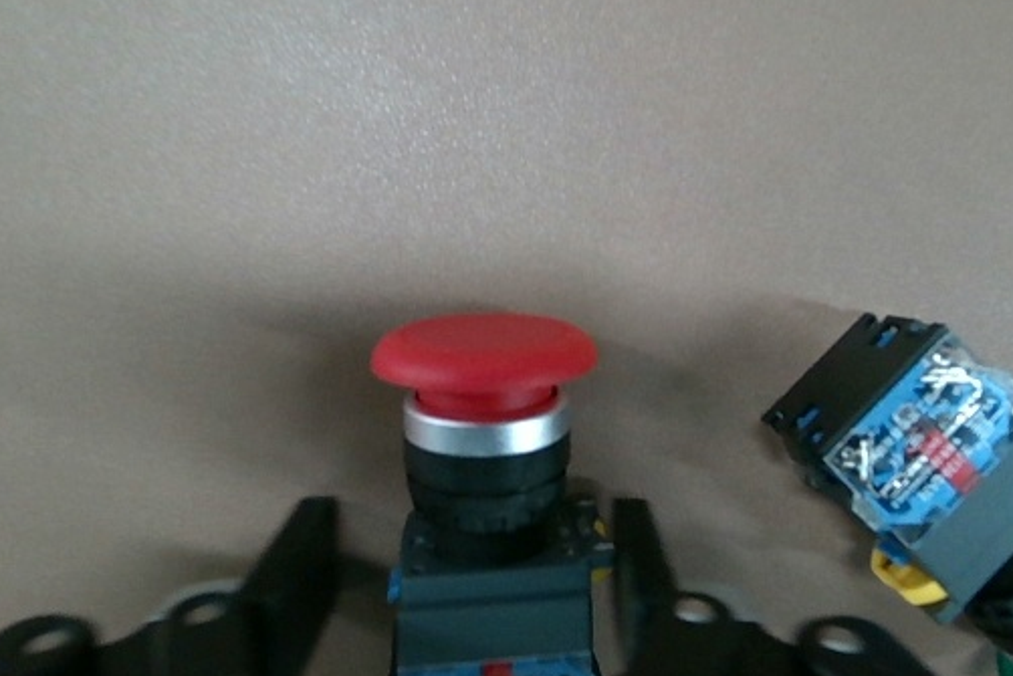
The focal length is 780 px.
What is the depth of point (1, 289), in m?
0.144
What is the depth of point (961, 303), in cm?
16.4
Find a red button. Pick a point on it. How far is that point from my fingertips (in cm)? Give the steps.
Where the fingertips would meet: pixel (473, 538), depth ≈ 16.4 cm
Red button: pixel (497, 366), depth ≈ 12.6 cm
Ahead = object depth − fingertip depth = 12.6 − 16.4 = -3.8 cm
Right of the fingertips ≈ 0.6 cm
Down from the fingertips ≈ -4.2 cm
Distance = √(ahead² + right² + down²) = √((-3.8)² + 0.6² + (-4.2)²) = 5.7 cm
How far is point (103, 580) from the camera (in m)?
0.148
